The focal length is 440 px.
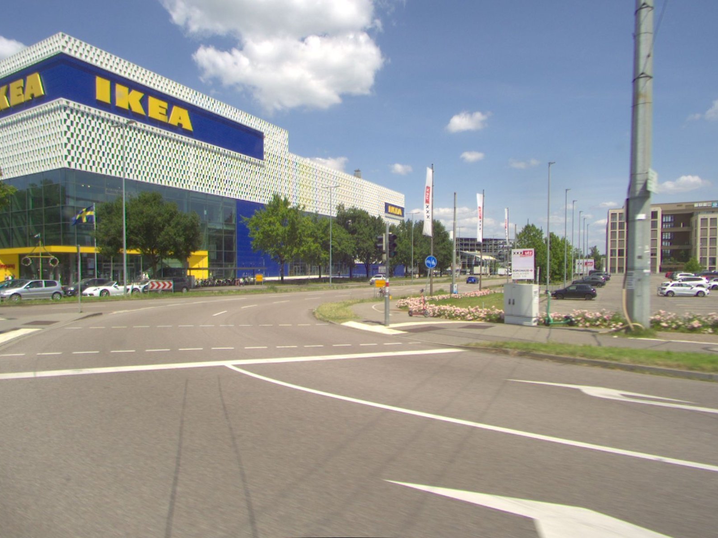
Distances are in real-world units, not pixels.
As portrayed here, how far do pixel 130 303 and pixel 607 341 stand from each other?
84.8ft

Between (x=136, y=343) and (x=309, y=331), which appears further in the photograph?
(x=309, y=331)

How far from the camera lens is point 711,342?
10.2m

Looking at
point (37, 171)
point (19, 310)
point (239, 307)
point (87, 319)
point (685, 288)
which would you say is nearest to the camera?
point (87, 319)

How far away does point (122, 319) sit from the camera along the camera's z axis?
1735 centimetres

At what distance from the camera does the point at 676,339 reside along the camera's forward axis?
10676mm

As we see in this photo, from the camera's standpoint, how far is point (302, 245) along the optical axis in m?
71.7

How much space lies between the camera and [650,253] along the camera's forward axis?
35.9 feet

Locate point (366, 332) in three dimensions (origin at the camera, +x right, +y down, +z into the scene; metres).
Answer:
(0.24, 1.98, 14.13)

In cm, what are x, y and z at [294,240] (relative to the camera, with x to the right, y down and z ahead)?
(-1054, -446, 7085)

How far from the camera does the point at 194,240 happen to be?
52.1 metres

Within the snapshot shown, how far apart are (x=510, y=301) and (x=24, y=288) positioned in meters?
29.0

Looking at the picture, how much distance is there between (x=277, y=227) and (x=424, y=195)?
36780mm

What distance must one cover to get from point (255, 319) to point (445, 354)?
429 inches

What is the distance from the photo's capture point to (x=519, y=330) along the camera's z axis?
44.6 feet

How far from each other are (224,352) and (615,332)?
31.5 ft

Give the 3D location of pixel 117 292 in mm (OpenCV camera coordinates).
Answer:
(-18387, 1728, 32705)

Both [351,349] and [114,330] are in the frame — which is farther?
[114,330]

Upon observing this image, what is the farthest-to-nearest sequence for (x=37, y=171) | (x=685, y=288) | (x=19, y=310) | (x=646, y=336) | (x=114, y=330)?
(x=37, y=171) > (x=685, y=288) > (x=19, y=310) > (x=114, y=330) > (x=646, y=336)

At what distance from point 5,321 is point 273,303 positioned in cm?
1719

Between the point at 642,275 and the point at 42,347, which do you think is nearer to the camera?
the point at 42,347

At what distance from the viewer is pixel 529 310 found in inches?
604

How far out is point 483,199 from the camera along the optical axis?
4966 cm
